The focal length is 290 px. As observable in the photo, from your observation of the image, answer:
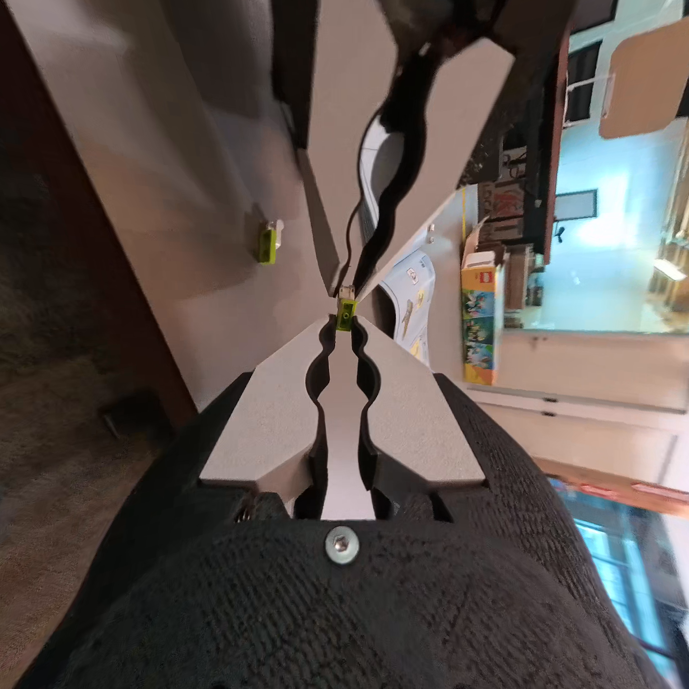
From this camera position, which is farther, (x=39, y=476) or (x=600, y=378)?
(x=600, y=378)

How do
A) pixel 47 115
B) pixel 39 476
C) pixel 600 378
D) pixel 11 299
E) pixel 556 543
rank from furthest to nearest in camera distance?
pixel 600 378 → pixel 39 476 → pixel 11 299 → pixel 47 115 → pixel 556 543

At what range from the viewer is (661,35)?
103.6 centimetres

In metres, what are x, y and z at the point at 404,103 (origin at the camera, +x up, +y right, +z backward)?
(0.090, 0.023, -0.108)

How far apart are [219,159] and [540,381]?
4.800m

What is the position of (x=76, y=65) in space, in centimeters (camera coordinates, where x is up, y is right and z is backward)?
(8.2, -7.9, -8.5)

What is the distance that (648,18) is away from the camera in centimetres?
234.8

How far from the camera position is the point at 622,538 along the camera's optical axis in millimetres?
4076

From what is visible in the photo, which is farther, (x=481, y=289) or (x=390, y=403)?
(x=481, y=289)

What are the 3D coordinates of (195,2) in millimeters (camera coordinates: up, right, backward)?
(133, -58, -112)

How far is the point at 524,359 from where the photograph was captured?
398.7cm

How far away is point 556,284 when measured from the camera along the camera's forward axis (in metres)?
3.476

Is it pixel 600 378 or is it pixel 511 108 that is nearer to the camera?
pixel 511 108

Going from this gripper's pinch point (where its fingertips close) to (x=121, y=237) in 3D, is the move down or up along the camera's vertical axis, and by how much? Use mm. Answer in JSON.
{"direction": "up", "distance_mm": 22}

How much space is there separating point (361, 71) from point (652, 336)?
4.521 metres

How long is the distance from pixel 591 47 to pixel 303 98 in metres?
2.880

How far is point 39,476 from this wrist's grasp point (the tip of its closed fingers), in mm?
782

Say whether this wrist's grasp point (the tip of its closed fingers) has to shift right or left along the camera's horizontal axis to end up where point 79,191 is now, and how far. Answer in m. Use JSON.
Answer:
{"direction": "left", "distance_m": 0.083}

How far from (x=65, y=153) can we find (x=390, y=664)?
0.468 ft

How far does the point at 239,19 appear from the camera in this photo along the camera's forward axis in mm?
129

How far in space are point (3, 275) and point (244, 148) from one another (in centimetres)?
67.6

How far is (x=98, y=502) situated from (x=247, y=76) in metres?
0.870

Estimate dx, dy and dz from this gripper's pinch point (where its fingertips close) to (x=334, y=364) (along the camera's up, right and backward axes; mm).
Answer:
(-28, -7, -54)

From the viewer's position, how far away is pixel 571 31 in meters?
1.790

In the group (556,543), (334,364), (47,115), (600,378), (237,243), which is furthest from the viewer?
(600,378)

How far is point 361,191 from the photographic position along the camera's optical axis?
10.9 centimetres

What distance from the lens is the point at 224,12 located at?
4.84 inches
